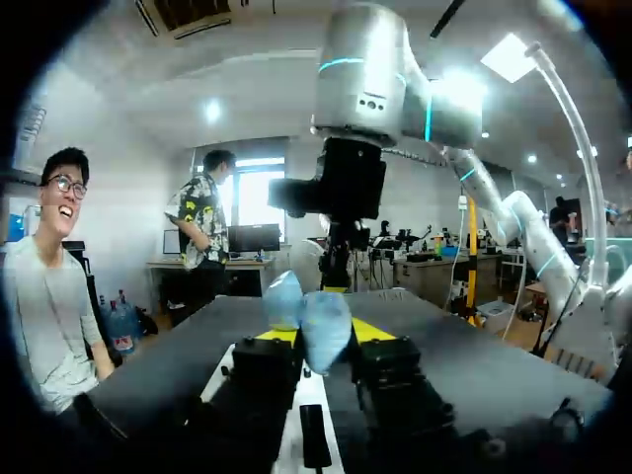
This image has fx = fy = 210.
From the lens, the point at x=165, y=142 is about 219 cm away.
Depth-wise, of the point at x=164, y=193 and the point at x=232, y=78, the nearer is the point at x=232, y=78.
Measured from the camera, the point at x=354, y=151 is 18 cm away.
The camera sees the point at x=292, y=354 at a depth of 8 cm.
